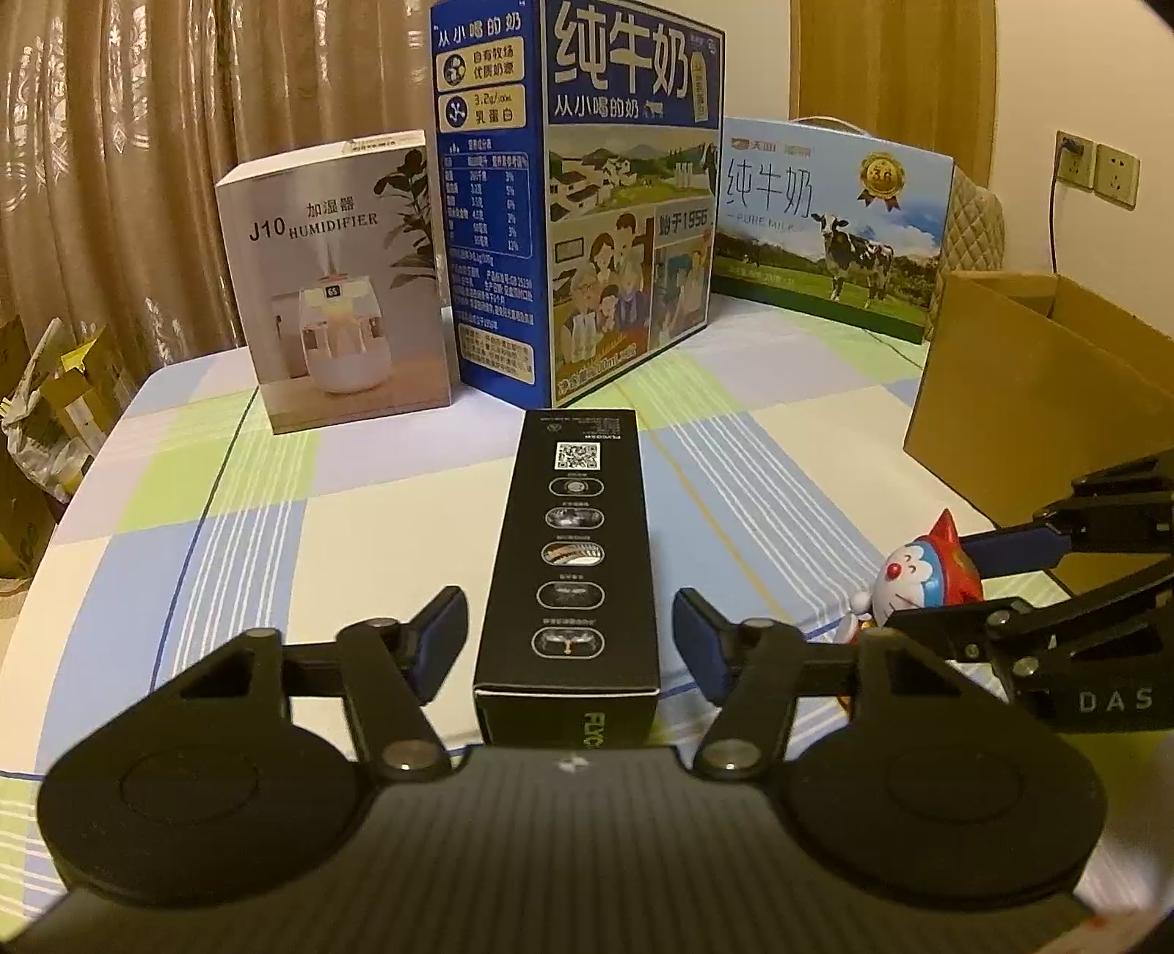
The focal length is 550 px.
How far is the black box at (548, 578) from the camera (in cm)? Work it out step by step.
Actual size: about 4.1 cm
Edges: (492, 578), (651, 578)
Size in the image = 651 - 492 = 159 px
Depth = focal length * actual size / size in the image = 550 * 4.1 / 159 = 14.2 cm
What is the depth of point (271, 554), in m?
0.256
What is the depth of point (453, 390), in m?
0.393
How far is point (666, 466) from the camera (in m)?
0.318
